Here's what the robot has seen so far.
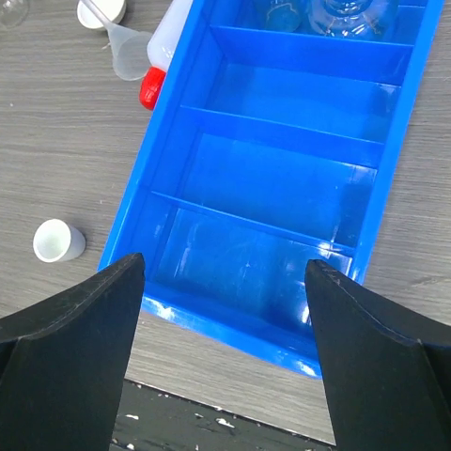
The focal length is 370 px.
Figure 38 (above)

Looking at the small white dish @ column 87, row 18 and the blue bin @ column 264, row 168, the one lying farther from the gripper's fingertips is the small white dish.
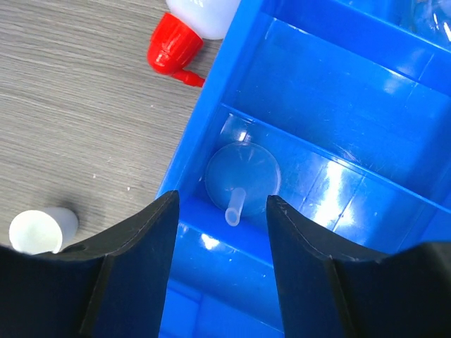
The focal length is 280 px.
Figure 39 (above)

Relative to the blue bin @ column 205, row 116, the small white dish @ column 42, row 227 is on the left in the image.
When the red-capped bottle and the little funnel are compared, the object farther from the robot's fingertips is the red-capped bottle.
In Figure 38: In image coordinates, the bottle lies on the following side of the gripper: right.
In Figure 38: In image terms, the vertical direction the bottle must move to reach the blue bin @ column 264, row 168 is down.
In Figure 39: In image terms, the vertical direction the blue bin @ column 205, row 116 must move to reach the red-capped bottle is up.
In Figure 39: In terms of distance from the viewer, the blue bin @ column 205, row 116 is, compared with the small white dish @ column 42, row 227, closer.
